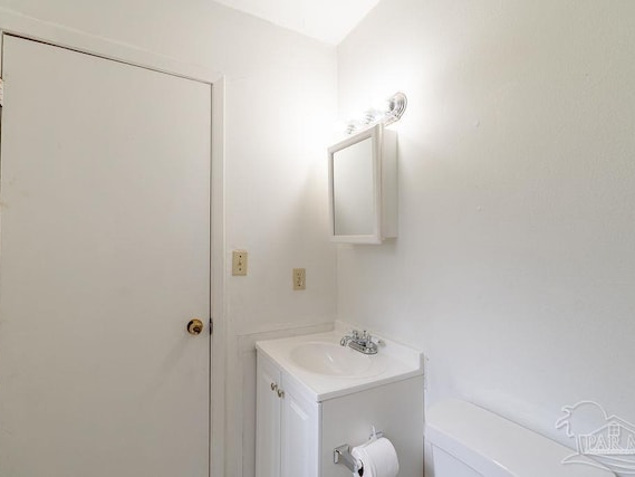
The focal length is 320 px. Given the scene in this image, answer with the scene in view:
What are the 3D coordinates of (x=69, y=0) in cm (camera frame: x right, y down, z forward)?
(-93, -90, 124)

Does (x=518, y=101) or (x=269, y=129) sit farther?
(x=269, y=129)

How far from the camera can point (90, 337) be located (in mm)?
1248

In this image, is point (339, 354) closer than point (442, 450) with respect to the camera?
No

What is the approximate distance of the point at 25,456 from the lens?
3.77 feet

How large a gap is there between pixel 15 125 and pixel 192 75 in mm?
664

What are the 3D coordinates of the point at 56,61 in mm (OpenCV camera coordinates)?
(-963, -651, 1212)

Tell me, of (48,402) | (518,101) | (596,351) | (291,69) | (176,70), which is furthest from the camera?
(291,69)

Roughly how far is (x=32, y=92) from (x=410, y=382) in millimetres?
1723

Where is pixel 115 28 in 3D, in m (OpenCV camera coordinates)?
(-0.81, -0.84, 1.31)

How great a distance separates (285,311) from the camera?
63.7 inches

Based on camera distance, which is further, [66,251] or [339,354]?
[339,354]

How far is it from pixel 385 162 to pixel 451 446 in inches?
39.2

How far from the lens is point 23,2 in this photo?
1177 mm

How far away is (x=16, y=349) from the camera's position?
1.15 metres

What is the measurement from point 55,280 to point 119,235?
0.26 metres

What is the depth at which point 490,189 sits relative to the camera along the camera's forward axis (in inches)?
39.6

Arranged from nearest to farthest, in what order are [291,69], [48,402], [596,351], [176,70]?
[596,351], [48,402], [176,70], [291,69]

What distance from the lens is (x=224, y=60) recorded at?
151 cm

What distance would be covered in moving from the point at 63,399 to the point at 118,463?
1.10 ft

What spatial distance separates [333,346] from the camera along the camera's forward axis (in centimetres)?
150

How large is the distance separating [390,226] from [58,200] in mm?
1263

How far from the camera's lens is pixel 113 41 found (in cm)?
129
